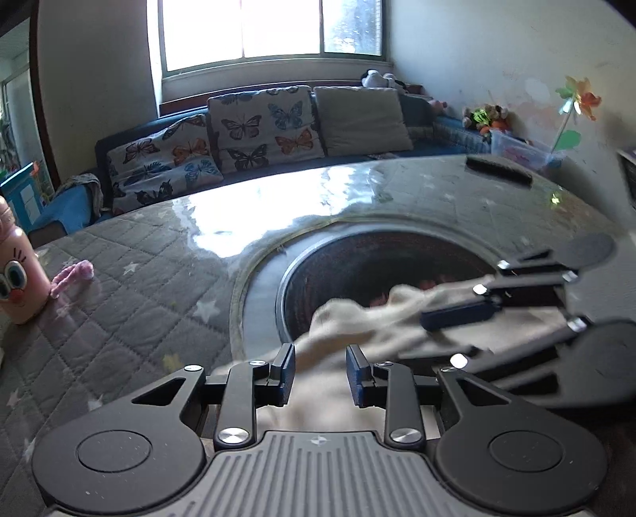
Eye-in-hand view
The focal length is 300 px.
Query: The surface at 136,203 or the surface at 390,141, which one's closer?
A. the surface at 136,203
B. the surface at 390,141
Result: A.
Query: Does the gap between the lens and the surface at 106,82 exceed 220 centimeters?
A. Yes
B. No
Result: B.
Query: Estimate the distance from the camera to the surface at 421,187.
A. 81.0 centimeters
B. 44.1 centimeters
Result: B.
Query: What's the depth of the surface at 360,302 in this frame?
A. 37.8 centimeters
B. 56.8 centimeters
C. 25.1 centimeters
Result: C.
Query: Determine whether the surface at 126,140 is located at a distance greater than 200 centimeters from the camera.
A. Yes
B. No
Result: B.
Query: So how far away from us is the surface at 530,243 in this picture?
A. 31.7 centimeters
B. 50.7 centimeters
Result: A.
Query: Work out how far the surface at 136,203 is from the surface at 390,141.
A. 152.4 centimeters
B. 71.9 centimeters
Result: A.
